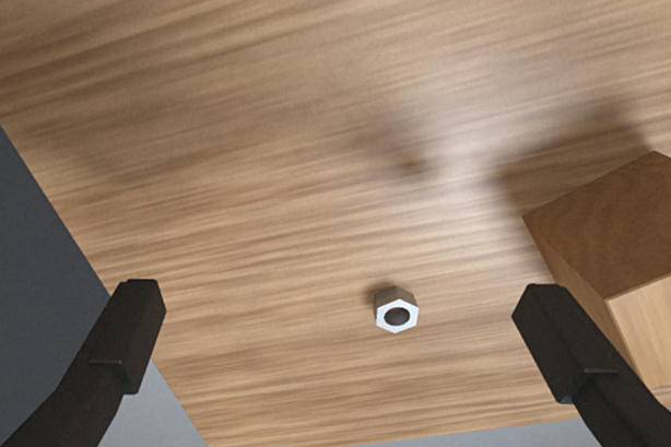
From the fingertips, the distance to the block at (623, 259) comes to 8.0 centimetres.
The nut at (396, 316) lies ahead of the gripper tips, along the gripper axis, by 3.4 centimetres.
The left/right displacement of the nut at (396, 316) relative to the tool tip is 3.1 centimetres right.
With respect to the gripper tips, the lateral displacement of the point at (257, 395) is 3.0 centimetres left.
I need to move sideways to line up with the point at (89, 115), and the move is 8.1 centimetres left.
